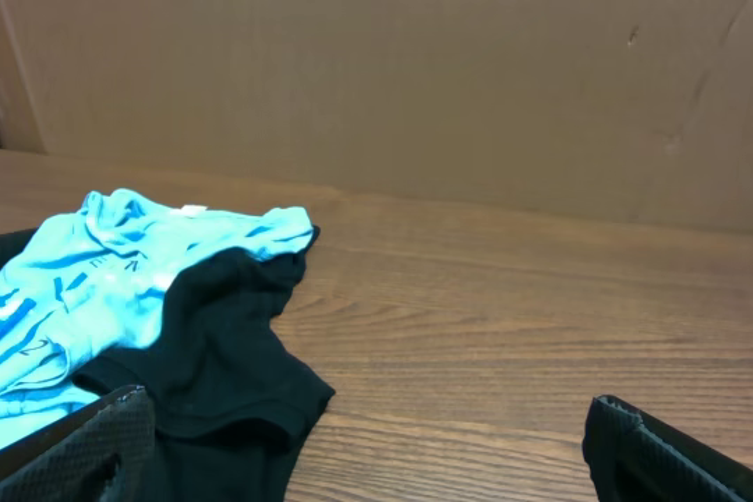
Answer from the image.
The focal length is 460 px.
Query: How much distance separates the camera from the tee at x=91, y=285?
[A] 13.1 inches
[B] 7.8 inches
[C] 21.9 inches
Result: [A] 13.1 inches
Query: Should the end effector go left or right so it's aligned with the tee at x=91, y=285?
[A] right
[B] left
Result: [B] left
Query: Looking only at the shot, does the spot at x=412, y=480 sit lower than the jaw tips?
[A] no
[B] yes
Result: [B] yes
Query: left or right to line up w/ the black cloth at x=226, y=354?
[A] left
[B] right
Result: [A] left
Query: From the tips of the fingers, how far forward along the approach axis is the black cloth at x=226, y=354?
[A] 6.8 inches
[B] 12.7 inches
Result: [A] 6.8 inches
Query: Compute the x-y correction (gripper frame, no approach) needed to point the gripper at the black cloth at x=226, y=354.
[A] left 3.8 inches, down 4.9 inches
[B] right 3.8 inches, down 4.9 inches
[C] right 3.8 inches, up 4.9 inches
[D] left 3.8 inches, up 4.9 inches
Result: [A] left 3.8 inches, down 4.9 inches
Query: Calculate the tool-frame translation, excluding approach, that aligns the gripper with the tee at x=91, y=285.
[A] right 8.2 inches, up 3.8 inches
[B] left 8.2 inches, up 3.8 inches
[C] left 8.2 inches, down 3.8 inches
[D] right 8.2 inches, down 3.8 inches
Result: [C] left 8.2 inches, down 3.8 inches
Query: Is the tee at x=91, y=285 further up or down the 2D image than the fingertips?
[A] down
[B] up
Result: [B] up
